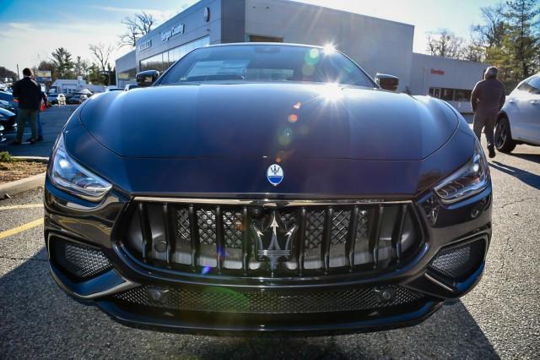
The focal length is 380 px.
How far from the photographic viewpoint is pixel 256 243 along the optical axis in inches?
49.1

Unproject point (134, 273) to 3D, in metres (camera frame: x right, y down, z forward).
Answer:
(-0.45, 0.31, 1.26)

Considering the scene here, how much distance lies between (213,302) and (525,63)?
51326 millimetres

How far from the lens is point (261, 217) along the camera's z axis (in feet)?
4.08

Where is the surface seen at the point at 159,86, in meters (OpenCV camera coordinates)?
(-0.61, -0.51, 2.05)

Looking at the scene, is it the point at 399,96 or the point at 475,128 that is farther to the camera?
the point at 475,128

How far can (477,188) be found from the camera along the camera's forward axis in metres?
1.45

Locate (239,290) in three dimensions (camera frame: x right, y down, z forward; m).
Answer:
(-0.10, 0.36, 1.22)

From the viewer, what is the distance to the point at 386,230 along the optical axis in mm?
1306

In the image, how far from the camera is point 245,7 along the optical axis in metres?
19.1

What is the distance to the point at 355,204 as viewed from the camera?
1253mm

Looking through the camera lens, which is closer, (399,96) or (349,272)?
(349,272)

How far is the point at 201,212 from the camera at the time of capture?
1266mm

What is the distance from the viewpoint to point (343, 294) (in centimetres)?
127

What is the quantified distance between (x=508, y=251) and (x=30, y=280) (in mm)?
3041

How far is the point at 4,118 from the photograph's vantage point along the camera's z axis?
29.4 ft

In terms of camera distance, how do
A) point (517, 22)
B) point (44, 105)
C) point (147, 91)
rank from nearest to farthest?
point (147, 91), point (44, 105), point (517, 22)

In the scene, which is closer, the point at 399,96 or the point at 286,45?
the point at 399,96

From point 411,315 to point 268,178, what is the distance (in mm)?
688

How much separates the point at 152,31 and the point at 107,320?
35046mm

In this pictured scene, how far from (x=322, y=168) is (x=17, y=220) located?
3009mm

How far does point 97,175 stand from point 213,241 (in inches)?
18.9

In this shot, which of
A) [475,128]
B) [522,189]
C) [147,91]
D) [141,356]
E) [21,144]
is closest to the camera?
[141,356]
